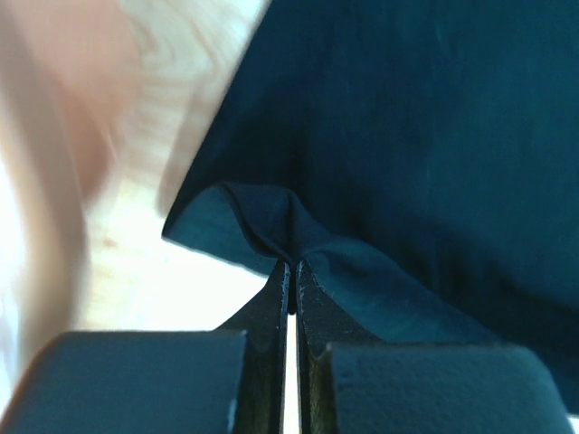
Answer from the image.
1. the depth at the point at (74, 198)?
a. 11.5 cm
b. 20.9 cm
b. 20.9 cm
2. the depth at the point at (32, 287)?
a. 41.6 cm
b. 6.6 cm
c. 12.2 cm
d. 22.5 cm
d. 22.5 cm
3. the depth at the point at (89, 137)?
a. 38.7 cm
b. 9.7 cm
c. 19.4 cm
c. 19.4 cm
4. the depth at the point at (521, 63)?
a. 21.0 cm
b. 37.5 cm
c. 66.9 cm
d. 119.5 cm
a. 21.0 cm
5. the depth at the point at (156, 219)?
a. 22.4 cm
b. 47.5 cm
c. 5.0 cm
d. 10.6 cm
a. 22.4 cm
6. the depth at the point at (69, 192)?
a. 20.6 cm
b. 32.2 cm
a. 20.6 cm
